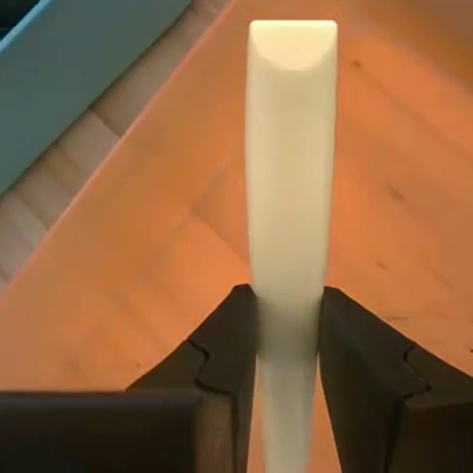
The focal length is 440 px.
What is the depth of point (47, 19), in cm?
14.7
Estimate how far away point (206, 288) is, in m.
0.196
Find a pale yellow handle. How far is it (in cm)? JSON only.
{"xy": [293, 45], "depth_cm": 8.7}
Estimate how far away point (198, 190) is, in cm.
20.0
